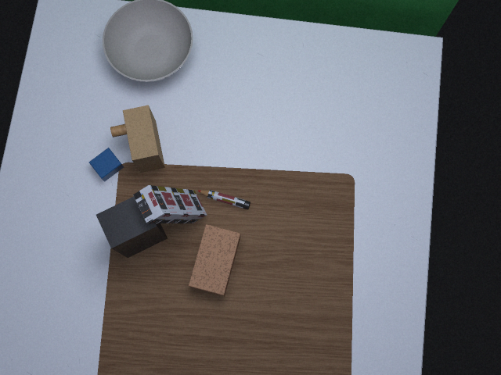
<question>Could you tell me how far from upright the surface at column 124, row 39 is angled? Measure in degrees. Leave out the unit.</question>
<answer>48</answer>
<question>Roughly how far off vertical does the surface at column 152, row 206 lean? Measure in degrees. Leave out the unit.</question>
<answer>69</answer>
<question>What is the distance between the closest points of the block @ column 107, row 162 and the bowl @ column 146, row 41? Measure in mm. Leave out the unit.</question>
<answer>123</answer>
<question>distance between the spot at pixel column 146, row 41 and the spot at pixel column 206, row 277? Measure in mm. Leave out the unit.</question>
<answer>447</answer>
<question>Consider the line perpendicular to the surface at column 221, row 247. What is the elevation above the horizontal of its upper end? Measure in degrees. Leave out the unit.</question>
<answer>90</answer>
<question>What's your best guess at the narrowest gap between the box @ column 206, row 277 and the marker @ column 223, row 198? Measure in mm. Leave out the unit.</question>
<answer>46</answer>
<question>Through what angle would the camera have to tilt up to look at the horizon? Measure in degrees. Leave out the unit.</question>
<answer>77</answer>
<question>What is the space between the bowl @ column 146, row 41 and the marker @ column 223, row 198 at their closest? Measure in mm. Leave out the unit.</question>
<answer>201</answer>
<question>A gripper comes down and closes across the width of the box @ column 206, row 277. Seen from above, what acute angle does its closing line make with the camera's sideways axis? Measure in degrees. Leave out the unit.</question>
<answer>15</answer>
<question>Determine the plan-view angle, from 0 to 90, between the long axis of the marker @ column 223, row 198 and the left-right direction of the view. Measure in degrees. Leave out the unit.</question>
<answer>17</answer>
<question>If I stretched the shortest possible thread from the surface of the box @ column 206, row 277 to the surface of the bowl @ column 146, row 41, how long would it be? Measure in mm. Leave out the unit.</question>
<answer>263</answer>
